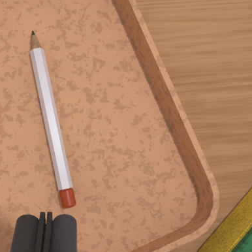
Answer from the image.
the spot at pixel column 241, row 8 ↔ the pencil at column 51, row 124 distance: 6 in
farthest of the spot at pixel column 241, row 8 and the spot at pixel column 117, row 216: the spot at pixel column 241, row 8
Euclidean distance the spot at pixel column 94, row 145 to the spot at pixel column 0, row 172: 2 in
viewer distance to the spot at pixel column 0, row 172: 8 in
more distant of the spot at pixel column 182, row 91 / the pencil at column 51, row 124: the spot at pixel column 182, row 91
